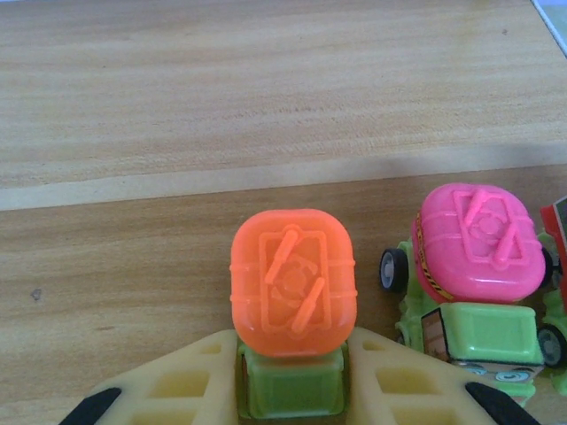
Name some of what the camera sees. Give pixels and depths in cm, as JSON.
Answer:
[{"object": "pink-topped green truck", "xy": [478, 252], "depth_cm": 7.5}, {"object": "orange-topped toy", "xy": [292, 282], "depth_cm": 6.8}]

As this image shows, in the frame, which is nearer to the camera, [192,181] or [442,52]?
[192,181]

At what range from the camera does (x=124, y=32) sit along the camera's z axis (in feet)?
0.521

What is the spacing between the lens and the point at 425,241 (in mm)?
82

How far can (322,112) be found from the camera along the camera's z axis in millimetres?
136

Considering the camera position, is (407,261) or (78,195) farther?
(78,195)

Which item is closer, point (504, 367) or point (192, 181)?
point (504, 367)

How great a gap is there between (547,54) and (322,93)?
0.329 ft

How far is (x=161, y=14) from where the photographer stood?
0.537 ft

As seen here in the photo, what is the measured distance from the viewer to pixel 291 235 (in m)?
0.070

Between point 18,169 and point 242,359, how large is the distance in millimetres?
113

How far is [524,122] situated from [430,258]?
9.1 centimetres

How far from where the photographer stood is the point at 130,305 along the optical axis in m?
0.105

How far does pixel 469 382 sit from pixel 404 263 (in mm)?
36

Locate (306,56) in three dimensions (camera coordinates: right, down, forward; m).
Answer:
(0.009, -0.068, 0.149)

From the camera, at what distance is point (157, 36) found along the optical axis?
0.515 ft

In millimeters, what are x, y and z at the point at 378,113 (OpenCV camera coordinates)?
(36, -39, 135)

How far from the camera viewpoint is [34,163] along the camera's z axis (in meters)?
0.128
